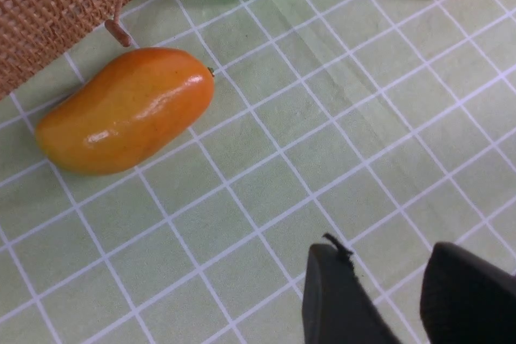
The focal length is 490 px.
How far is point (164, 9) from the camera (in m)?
0.387
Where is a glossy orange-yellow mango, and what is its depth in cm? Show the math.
Pixel: (145, 98)
Edge pixels: (61, 167), (194, 57)
Size in the image = sqrt((194 - 61)**2 + (167 - 57)**2) = 173 px
Actual size ~ 10.7 cm
Depth = focal length * actual size / size in the image = 490 * 10.7 / 173 = 30.3 cm
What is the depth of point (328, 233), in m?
0.334
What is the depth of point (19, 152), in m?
0.331
